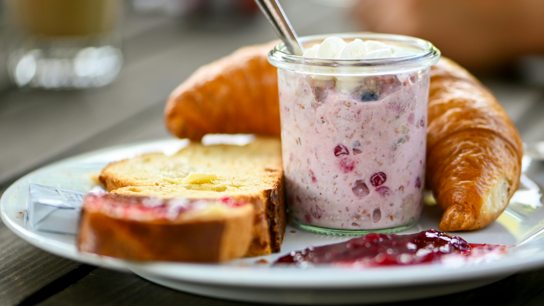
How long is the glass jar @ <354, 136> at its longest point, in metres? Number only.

0.082

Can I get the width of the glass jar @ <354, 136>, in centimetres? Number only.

5.8

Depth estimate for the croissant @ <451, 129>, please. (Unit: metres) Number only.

0.477

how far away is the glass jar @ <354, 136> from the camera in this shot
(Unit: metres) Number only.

0.431

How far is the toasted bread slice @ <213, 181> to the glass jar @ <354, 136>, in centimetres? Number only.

6.3

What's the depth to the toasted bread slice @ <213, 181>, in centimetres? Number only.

44.6

